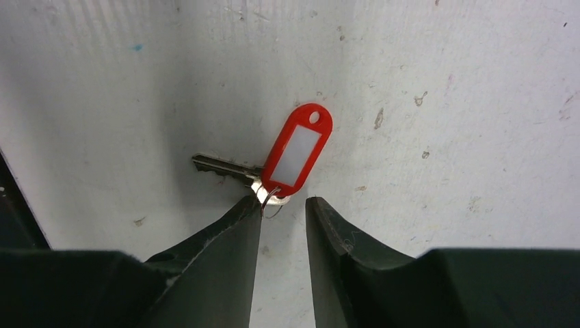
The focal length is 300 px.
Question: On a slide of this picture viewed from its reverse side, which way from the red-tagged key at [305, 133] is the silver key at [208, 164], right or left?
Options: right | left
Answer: right

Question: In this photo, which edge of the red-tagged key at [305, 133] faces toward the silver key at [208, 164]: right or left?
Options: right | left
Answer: left

